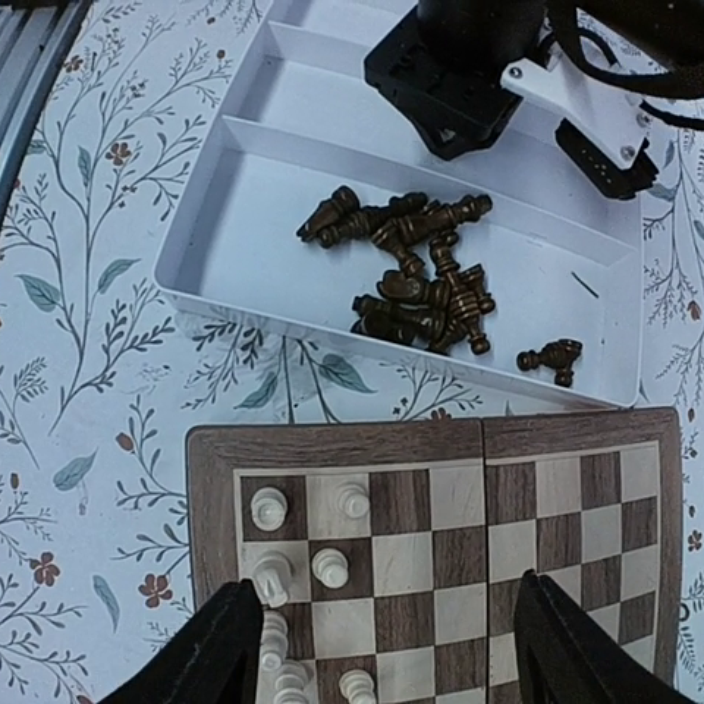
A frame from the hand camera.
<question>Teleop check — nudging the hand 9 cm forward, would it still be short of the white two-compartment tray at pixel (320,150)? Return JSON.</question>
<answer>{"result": true}</answer>
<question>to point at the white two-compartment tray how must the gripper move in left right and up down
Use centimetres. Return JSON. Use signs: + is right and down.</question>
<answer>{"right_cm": -3.3, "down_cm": -7.5}</answer>
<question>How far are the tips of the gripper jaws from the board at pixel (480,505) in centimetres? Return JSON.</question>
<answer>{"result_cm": 15.4}</answer>
